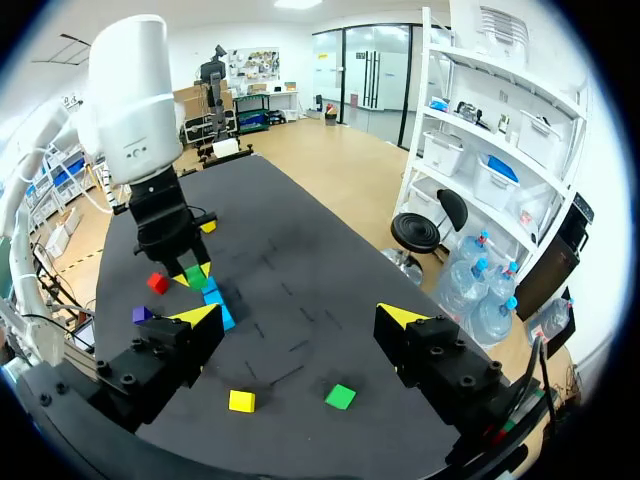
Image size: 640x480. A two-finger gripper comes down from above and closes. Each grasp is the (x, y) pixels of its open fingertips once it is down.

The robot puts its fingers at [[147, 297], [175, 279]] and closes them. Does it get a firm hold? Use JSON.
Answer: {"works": true}

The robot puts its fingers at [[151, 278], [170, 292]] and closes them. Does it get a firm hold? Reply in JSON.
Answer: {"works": true}

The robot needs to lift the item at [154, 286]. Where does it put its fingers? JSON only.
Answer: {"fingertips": [[146, 293], [171, 274]]}

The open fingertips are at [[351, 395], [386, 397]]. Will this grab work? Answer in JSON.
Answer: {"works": false, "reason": "finger_hits_object"}

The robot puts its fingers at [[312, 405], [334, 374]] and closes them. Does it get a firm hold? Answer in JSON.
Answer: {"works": false, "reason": "misses"}

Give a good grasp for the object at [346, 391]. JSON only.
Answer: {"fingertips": [[323, 389], [355, 405]]}

